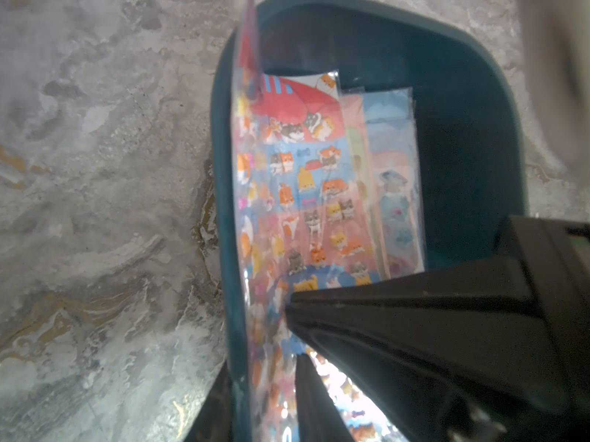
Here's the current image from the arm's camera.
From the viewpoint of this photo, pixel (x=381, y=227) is 12.7 cm away.
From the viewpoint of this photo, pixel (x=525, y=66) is 27.7 cm away.
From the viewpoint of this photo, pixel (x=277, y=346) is 9.3 cm away.
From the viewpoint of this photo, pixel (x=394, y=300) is 8.6 cm away.
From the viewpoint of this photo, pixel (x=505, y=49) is 26.3 cm away.
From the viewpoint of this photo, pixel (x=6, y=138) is 9.6 cm away.
